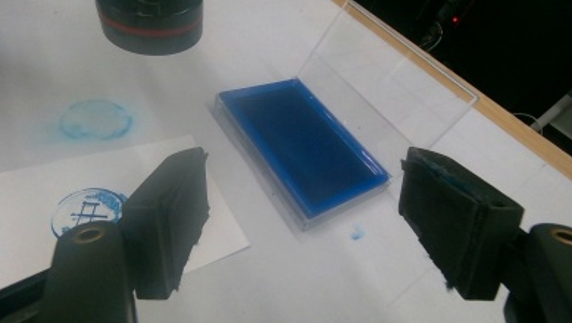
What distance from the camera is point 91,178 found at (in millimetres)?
204

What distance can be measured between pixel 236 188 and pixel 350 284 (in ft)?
0.33

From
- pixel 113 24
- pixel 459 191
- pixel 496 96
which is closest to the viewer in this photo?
pixel 459 191

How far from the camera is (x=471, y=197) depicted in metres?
0.07

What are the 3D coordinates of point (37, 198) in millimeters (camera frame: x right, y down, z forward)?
(-148, 22, 186)

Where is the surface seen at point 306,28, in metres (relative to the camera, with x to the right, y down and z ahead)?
(0.027, -0.178, 0.426)

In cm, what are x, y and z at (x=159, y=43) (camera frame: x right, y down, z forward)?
(-6.3, -5.9, 15.6)

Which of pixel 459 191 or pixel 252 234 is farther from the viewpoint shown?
pixel 252 234

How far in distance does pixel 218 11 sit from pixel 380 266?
349mm

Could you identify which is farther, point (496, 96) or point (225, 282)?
point (496, 96)

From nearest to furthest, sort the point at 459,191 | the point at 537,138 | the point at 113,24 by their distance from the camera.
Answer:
the point at 459,191
the point at 113,24
the point at 537,138

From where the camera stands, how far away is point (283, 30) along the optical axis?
0.41 metres

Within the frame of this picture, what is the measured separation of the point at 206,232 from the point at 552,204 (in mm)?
321

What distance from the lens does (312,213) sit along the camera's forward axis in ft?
0.70

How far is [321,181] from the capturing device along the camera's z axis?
0.23m

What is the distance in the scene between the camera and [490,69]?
1558 mm

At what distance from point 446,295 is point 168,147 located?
0.22 meters

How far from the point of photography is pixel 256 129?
0.25m

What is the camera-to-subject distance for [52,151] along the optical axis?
0.685 feet

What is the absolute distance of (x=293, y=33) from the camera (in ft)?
1.34

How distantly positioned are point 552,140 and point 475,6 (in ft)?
2.38

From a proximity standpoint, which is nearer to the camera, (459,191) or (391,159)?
(459,191)

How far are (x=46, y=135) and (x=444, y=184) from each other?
0.25 meters
